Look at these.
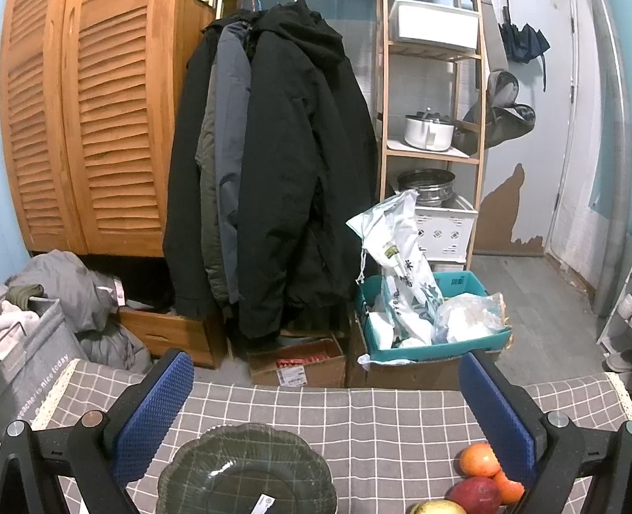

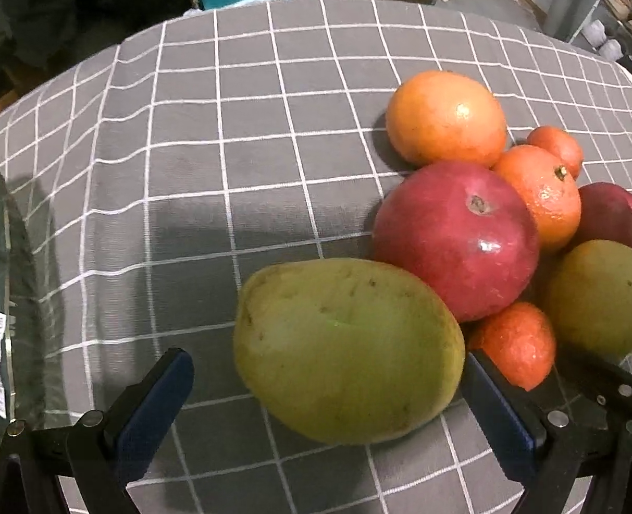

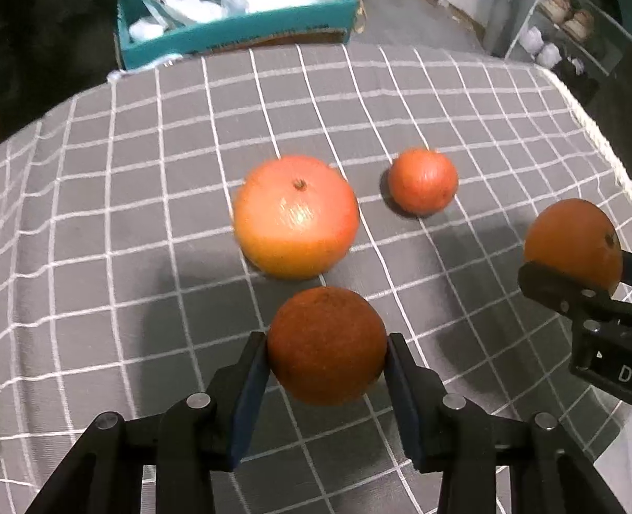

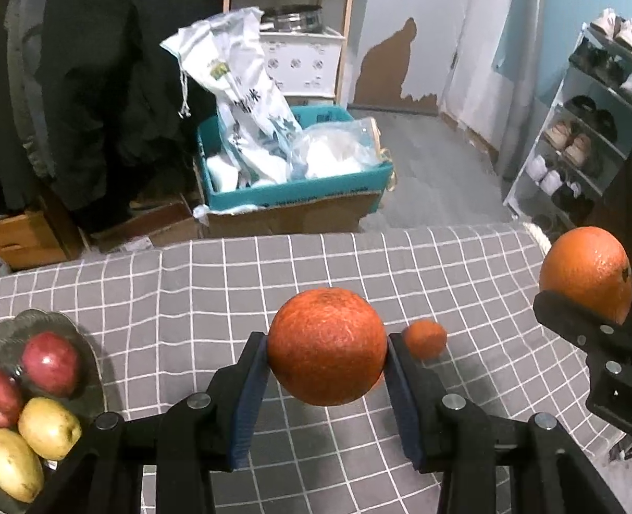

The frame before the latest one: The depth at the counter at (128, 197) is 0.181m.
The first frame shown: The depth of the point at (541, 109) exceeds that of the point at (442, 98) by 0.353m.
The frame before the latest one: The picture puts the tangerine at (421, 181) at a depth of 0.184m.
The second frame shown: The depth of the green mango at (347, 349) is 0.077m.
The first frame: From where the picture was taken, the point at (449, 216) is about 0.828m away.
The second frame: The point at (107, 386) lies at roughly 0.109m from the camera.
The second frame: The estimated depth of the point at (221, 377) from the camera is 0.125m.
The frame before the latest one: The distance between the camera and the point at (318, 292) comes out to 0.112m.
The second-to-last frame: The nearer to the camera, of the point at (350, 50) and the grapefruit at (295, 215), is the grapefruit at (295, 215).
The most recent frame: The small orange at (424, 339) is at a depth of 0.314m.
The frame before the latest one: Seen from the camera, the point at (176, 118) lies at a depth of 0.211m.
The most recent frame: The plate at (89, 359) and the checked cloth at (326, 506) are 0.262m apart.
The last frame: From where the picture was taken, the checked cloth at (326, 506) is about 0.217m away.
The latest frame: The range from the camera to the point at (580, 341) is 0.101m.
